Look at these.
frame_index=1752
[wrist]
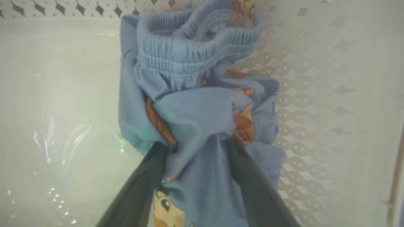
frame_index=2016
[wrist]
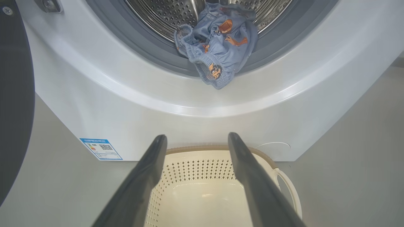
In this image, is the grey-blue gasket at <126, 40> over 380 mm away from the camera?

No.

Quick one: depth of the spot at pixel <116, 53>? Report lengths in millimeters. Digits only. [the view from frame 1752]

124

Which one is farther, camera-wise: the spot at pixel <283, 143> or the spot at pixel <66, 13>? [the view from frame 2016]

spot at pixel <283, 143>

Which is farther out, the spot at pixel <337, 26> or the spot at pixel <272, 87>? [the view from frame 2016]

spot at pixel <272, 87>

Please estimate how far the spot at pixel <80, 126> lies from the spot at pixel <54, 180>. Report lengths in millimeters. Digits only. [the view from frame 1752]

47

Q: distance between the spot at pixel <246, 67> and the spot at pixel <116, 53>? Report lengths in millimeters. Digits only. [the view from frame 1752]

127

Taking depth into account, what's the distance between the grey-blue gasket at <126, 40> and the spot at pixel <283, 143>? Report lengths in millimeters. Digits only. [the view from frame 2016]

377

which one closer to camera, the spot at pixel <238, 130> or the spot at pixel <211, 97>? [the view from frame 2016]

spot at pixel <211, 97>

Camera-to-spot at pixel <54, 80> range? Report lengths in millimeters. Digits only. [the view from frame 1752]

111

